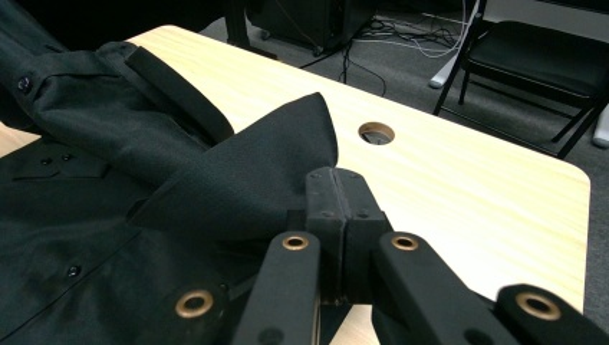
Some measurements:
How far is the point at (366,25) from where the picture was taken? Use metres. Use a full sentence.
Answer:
The z-distance from the camera to the point at (366,25) is 2.117 metres.
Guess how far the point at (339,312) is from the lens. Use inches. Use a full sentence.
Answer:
The point at (339,312) has a depth from the camera of 10.2 inches.
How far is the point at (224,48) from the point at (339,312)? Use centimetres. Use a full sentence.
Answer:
In the real scene, the point at (224,48) and the point at (339,312) are separated by 52.7 centimetres, point to point.
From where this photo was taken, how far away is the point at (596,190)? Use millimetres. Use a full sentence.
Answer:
From the viewpoint of this photo, the point at (596,190) is 1176 millimetres away.
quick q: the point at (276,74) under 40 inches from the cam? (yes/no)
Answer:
yes
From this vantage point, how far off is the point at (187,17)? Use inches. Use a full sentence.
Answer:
From the lens, the point at (187,17) is about 56.9 inches away.
